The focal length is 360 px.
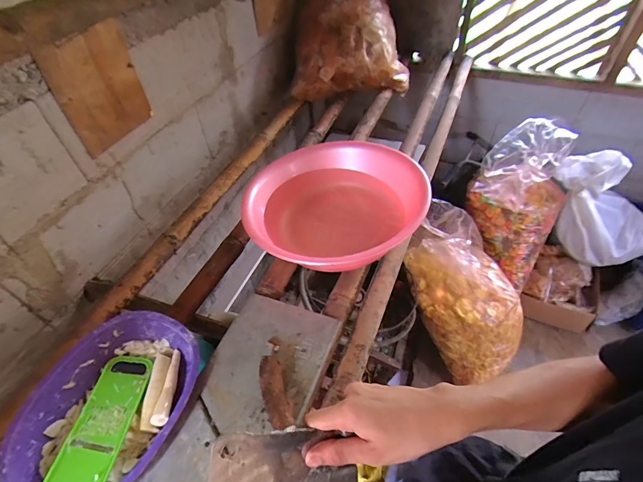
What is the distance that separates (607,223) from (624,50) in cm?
68.8

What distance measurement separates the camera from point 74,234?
0.794 m

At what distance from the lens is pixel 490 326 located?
1299 mm

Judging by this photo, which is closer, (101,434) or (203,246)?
(101,434)

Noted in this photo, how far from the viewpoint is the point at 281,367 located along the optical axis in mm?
623

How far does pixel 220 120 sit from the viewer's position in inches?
45.75

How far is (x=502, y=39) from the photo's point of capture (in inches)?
59.73

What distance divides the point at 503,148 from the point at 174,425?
1.397 meters

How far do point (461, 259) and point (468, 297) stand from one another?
0.548 feet

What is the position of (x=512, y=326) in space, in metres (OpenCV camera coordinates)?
(0.703, 0.314, 1.320)

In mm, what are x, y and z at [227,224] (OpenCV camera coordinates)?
(-353, -62, 1350)

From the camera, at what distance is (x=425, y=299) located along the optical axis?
139.7 cm

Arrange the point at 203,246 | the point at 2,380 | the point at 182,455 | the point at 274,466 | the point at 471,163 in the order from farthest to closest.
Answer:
the point at 471,163 > the point at 203,246 > the point at 2,380 > the point at 182,455 > the point at 274,466

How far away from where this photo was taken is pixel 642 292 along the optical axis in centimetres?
160.0

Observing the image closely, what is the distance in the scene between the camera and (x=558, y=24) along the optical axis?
143.9cm

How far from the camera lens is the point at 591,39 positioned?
1.404m

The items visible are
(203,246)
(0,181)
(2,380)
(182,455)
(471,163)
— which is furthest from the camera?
(471,163)

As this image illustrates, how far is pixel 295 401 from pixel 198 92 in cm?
86.9

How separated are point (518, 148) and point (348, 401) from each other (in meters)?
1.365

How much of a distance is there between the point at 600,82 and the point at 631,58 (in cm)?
11.4

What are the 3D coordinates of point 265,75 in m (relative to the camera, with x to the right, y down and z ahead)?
(-0.203, -0.604, 1.312)

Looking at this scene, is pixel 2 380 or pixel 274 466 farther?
pixel 2 380
